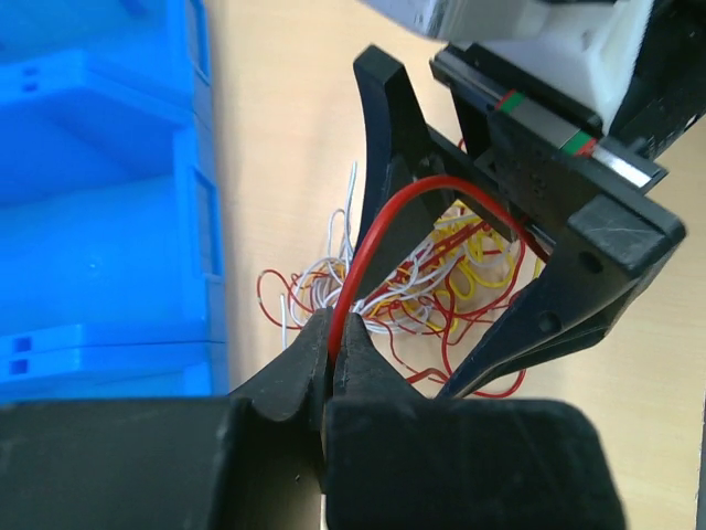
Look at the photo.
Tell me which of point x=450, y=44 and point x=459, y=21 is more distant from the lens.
point x=450, y=44
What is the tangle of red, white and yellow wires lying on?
A light tan tabletop
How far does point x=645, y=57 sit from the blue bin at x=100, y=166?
33.4 centimeters
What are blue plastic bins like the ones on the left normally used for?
They are normally used for storing and sorting small parts or items.
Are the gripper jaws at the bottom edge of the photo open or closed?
Closed, pinching a red cable
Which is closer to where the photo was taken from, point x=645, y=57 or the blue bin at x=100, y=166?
point x=645, y=57
